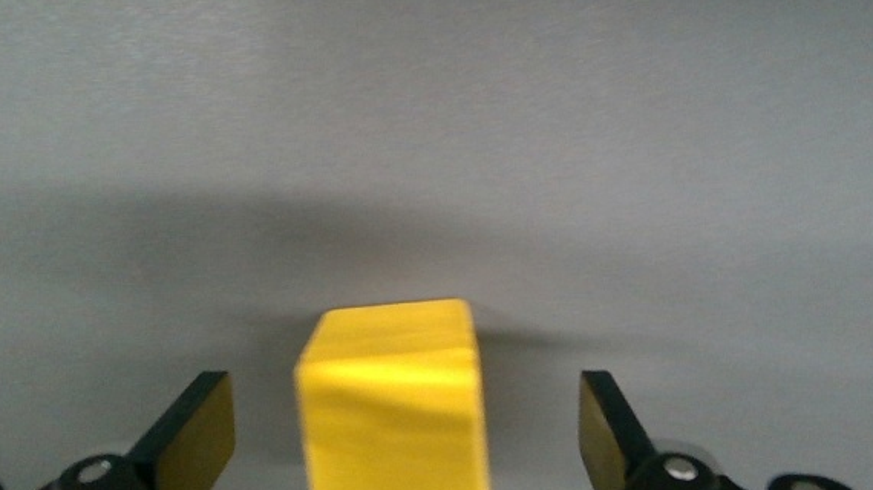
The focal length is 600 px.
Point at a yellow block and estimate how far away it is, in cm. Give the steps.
Position in the image: (389, 394)
Opposite edges: (301, 422), (481, 404)
Size in the image = √((481 − 301)² + (422 − 404)²) = 181 px
True size ≈ 4.8 cm
Depth = focal length × true size / size in the image = 600 × 4.8 / 181 = 15.9 cm
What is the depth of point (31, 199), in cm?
20.2
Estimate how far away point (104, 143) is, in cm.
20.1
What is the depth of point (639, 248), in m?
0.210
